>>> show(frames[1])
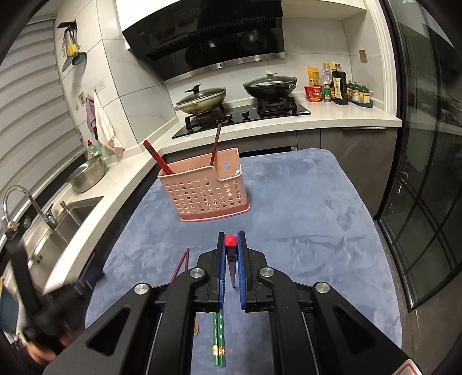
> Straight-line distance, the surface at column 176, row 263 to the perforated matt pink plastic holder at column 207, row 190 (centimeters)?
17.9 centimeters
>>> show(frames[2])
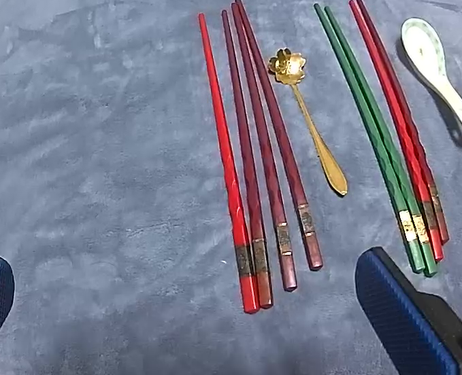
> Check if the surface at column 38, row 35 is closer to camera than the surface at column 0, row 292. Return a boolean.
False
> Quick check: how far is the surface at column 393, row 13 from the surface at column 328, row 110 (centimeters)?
14.1 centimeters
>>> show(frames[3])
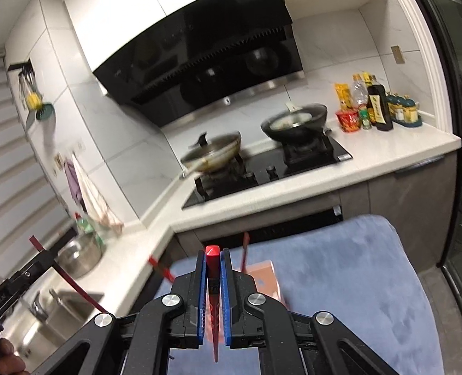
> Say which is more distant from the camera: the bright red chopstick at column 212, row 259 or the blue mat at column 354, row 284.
The blue mat
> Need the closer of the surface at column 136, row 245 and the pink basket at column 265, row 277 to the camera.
The pink basket at column 265, row 277
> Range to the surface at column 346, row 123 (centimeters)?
96.8 centimeters
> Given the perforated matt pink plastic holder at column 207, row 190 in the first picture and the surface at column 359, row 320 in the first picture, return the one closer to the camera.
The surface at column 359, row 320 in the first picture
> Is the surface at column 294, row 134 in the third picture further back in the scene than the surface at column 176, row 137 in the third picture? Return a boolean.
False
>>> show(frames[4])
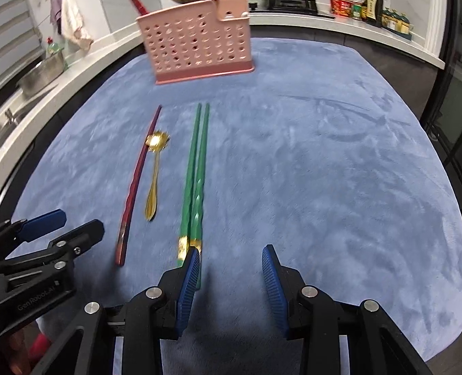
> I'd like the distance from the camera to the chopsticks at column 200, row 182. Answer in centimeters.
19.8 centimeters
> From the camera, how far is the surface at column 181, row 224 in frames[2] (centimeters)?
24.9 centimeters
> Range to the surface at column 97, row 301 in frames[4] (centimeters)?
14.0 centimeters
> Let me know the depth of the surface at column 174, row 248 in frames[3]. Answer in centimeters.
87.6 centimeters
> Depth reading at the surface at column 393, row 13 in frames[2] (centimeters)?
34.1 centimeters
